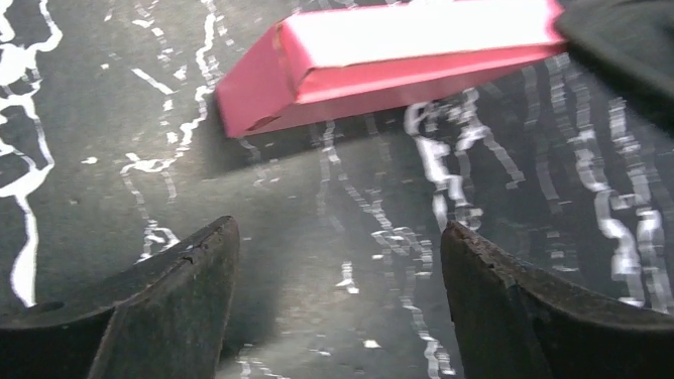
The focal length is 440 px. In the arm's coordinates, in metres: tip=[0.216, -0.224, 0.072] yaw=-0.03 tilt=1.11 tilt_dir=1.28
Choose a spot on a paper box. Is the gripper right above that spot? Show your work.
Paper box: pixel (339, 64)
Spot straight below the gripper: (281, 234)
Gap right in the image ≈ -0.012 m (measured in the arm's xy plane; from this camera angle, the point appears right of the landing spot)
Gap up in the image ≈ 0.048 m
Image right, in the arm's axes = (cos(yaw), sin(yaw)) = (cos(-0.03), sin(-0.03)) = (1.000, -0.030)
Image up, in the arm's axes = (-sin(yaw), cos(yaw)) = (0.030, 1.000)
Move = gap right · image right + gap up · image up = -0.012 · (1.000, -0.030) + 0.048 · (0.030, 1.000) = (-0.011, 0.048) m
Target = tip + move = (0.216, -0.224) + (-0.011, 0.048) = (0.205, -0.176) m
Length of the move = √((-0.011)² + 0.048²) = 0.049 m
Lined up (within 0.02 m)? 0.049 ≥ 0.02, so no
